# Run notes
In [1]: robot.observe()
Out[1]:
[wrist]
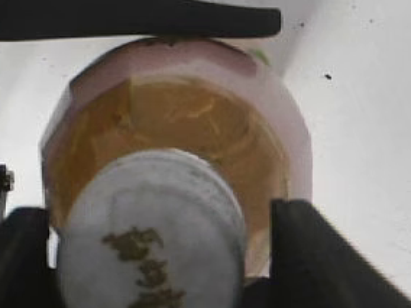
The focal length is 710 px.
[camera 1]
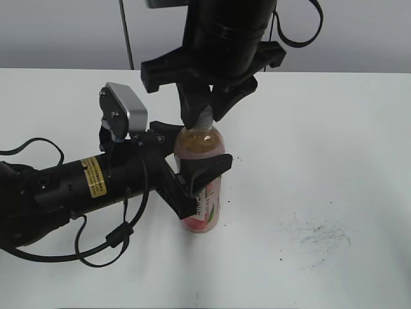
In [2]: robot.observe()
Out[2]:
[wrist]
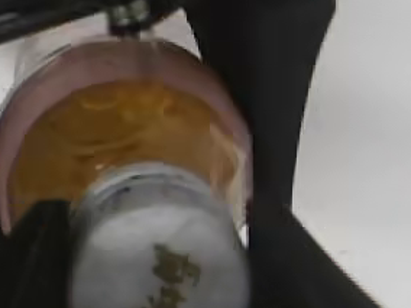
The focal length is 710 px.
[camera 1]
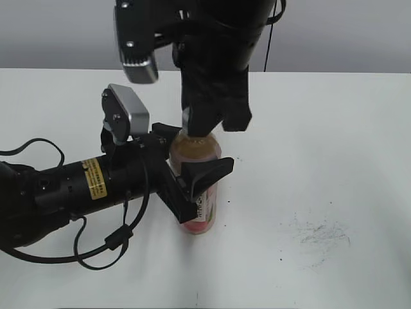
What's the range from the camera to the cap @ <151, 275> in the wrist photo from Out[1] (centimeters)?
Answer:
The depth is 10.9 centimeters.
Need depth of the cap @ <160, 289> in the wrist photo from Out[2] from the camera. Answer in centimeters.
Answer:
It's 10.4 centimeters away.
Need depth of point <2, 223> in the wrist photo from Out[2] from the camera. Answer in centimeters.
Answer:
The depth is 14.7 centimeters.
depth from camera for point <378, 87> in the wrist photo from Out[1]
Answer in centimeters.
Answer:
Looks like 31.4 centimeters.
